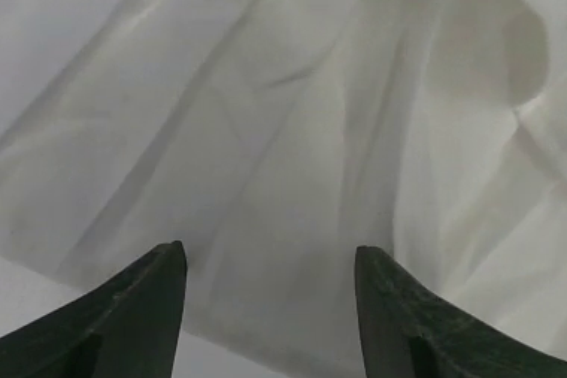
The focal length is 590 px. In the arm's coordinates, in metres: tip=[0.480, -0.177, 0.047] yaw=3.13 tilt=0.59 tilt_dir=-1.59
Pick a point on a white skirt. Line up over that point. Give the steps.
White skirt: pixel (463, 48)
Spot straight below the gripper: (270, 223)
Offset right in the picture ≈ 0.053 m
Offset up in the picture ≈ 0.050 m
Picture right, in the arm's axes = (cos(yaw), sin(yaw)) = (cos(3.13), sin(3.13)) = (-1.000, 0.012)
Picture up, in the arm's axes = (-sin(yaw), cos(yaw)) = (-0.012, -1.000)
Move = offset right × picture right + offset up × picture up = 0.053 × (-1.000, 0.012) + 0.050 × (-0.012, -1.000) = (-0.054, -0.049) m
Goal = tip + move = (0.480, -0.177) + (-0.054, -0.049) = (0.426, -0.226) m
Distance to move = √((-0.054)² + (-0.049)²) = 0.073 m
Lined up to begin with (within 0.02 m)? 0.073 ≥ 0.02, so no
